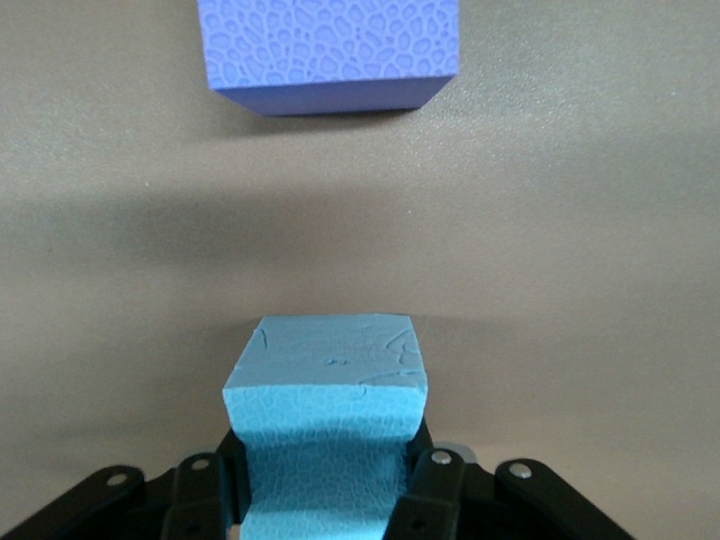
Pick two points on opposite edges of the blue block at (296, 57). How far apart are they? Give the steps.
Real size ≈ 5.5 cm
Edge pixels: (205, 57), (458, 57)
Size in the image = 458 - 205 = 253 px
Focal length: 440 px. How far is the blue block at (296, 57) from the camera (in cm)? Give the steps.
Depth = focal length · real size / size in the image = 440 · 5.5 / 253 = 9.6 cm
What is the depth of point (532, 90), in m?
0.156
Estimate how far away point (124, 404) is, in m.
0.185
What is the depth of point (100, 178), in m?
0.163
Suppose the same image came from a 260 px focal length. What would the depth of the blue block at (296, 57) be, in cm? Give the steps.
Depth = focal length · real size / size in the image = 260 · 5.5 / 253 = 5.7 cm
